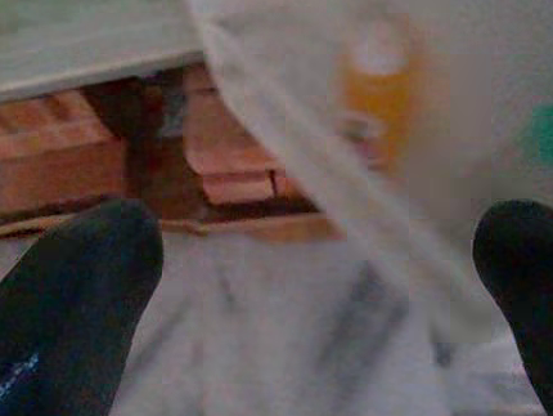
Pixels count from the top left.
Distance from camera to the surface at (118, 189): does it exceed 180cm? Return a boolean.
false

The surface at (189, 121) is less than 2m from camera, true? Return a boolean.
true

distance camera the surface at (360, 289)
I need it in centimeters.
Looks like 74.3cm.

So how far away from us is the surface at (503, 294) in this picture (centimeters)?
9.3cm, roughly.

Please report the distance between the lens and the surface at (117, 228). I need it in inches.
I'd estimate 3.4in.

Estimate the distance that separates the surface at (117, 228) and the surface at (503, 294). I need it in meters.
Just about 0.068m.

